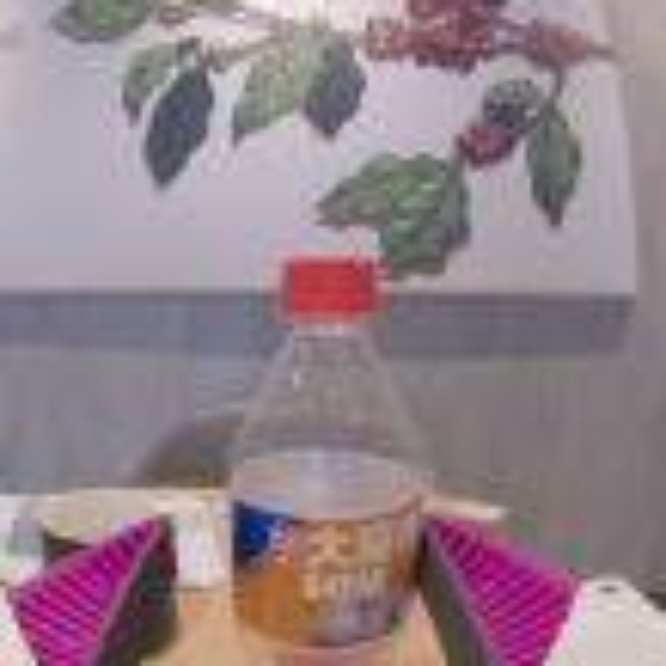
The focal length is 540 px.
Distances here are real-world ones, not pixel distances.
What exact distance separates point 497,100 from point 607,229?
450 mm

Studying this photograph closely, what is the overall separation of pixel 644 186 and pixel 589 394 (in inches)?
24.18

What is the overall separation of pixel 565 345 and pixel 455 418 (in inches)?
14.24

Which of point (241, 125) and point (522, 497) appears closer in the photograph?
point (241, 125)

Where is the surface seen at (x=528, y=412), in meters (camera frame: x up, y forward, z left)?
(-0.216, 1.382, -0.535)

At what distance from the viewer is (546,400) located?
1.376 m

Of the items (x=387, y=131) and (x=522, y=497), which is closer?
(x=387, y=131)

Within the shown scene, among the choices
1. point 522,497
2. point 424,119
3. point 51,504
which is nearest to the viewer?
point 51,504

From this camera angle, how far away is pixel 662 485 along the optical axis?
1398 millimetres

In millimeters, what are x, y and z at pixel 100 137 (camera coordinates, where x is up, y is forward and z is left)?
(557, 1346, 652)

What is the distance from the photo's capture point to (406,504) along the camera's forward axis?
0.481ft

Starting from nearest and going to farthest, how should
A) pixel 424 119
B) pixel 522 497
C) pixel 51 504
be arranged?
pixel 51 504
pixel 424 119
pixel 522 497

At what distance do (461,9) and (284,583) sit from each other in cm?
151.0

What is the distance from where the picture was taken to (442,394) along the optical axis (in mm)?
1382

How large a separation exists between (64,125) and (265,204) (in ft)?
2.253

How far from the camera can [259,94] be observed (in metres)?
1.297

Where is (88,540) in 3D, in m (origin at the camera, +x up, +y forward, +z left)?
(-0.122, 0.271, 0.140)

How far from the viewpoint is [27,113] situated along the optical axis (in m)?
1.371

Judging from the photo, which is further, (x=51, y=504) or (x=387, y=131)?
(x=387, y=131)

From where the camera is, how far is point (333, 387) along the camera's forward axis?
0.150 meters

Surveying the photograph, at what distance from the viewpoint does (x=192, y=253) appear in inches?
53.26

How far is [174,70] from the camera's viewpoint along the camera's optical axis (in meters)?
1.307

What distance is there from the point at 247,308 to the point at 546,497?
100.7cm
